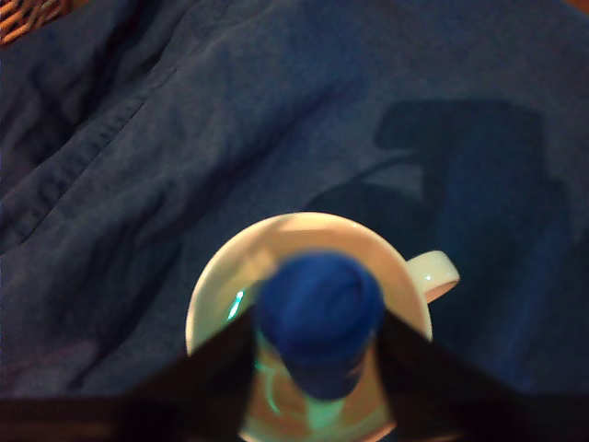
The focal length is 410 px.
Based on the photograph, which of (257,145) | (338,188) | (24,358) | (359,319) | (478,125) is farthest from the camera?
(478,125)

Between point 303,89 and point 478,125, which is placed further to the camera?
point 478,125

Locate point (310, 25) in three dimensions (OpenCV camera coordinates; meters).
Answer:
(0.008, -0.119, 0.248)

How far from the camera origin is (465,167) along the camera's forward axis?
0.25 m

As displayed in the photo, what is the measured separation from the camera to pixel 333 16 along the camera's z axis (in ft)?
0.85

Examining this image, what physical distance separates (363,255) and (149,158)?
0.370 feet

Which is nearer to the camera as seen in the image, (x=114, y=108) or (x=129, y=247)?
(x=129, y=247)

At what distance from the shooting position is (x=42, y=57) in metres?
0.24

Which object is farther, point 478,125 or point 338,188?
point 478,125

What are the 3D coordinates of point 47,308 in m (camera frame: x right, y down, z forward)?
(-0.100, 0.033, 0.167)

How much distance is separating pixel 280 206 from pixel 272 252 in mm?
75

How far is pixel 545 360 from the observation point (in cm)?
20.7

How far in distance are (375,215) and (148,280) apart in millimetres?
127

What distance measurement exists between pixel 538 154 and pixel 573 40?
90 mm

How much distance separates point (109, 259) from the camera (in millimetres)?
182

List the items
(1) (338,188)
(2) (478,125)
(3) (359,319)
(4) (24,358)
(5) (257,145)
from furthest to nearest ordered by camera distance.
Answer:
(2) (478,125) > (1) (338,188) > (5) (257,145) > (4) (24,358) > (3) (359,319)

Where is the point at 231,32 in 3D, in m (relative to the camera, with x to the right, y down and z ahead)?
(-0.037, -0.108, 0.234)

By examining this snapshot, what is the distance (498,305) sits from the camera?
0.22m

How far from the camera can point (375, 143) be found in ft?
0.84

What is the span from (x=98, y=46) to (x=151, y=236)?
5.34 inches

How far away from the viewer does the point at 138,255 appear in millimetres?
194

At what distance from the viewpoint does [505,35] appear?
282 millimetres

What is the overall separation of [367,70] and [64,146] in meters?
0.18
